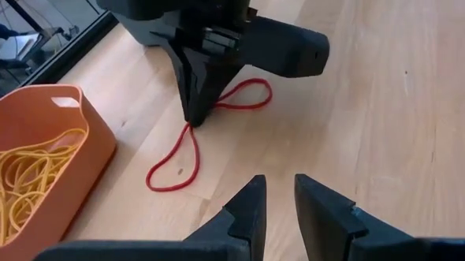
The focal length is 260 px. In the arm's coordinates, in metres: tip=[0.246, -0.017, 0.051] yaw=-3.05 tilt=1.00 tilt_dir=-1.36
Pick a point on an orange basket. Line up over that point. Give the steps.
Orange basket: pixel (44, 109)
Where the gripper would land: (289, 235)
Offset right in the image ≈ -0.222 m
Offset up in the image ≈ 0.120 m
Image right, in the arm's axes = (cos(yaw), sin(yaw)) = (cos(-3.05), sin(-3.05)) = (-0.996, -0.091)
Image up, in the arm's axes = (-sin(yaw), cos(yaw)) = (0.091, -0.996)
Move = offset right × image right + offset up × image up = -0.222 × (-0.996, -0.091) + 0.120 × (0.091, -0.996) = (0.232, -0.099) m
Target = tip + move = (0.246, -0.017) + (0.232, -0.099) = (0.478, -0.116) m
Length of the move = √(0.232² + (-0.099)²) = 0.252 m
Already lined up (within 0.02 m)? 0.252 ≥ 0.02, so no
